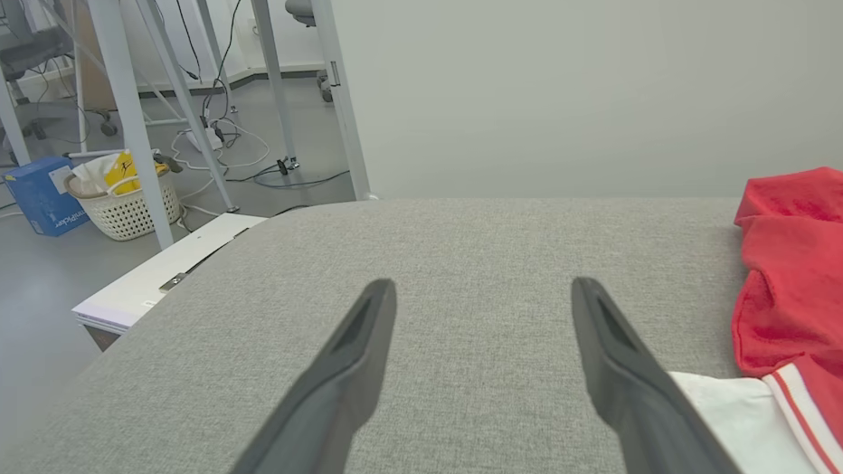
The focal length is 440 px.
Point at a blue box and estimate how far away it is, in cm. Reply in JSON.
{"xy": [50, 206], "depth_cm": 126.8}
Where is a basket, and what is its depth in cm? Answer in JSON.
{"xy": [118, 211], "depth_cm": 120.7}
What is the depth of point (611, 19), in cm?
54.0
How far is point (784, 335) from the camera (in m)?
0.221
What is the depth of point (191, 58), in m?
2.532
